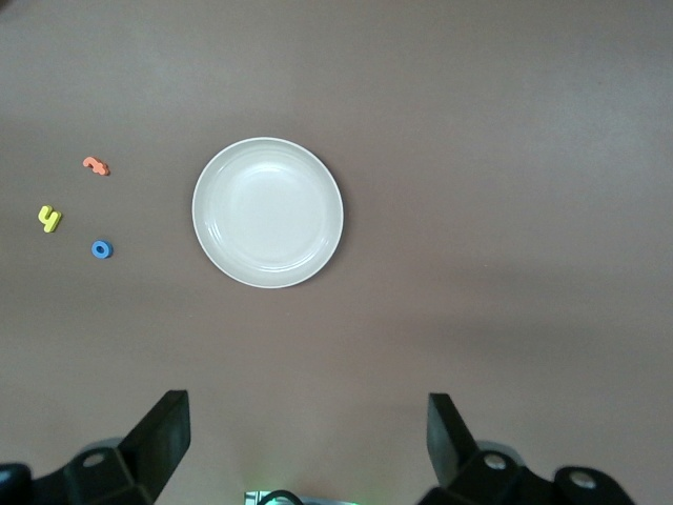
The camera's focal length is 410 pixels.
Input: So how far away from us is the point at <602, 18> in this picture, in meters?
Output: 0.483
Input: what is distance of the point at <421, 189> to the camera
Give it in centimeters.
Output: 54.0
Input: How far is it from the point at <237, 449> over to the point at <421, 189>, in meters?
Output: 0.495
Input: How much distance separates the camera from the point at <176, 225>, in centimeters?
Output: 56.6
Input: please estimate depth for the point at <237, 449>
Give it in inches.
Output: 25.6
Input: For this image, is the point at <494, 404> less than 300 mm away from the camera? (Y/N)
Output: N
